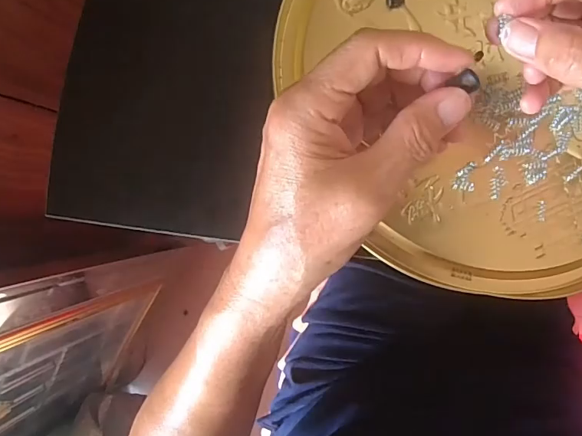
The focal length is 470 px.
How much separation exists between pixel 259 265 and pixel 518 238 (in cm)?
16.2

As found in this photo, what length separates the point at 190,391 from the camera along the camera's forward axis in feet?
0.870

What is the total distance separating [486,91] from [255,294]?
0.183 metres

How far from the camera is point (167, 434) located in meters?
0.278

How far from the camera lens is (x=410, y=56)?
0.180 meters

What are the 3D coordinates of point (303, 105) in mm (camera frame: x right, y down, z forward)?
(4, -44, 182)

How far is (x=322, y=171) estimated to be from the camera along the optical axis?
0.618ft

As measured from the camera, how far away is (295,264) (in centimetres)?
20.0

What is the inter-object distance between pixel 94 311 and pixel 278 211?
1.953ft

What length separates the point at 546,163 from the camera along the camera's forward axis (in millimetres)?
259

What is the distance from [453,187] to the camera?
0.886ft

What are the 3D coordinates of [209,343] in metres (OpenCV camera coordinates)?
(-0.045, 0.066, 0.243)

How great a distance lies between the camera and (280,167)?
19.1 cm

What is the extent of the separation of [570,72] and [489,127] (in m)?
0.110

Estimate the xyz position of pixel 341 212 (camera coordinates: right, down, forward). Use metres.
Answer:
(0.020, -0.002, 0.188)

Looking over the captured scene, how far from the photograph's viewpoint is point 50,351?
598mm
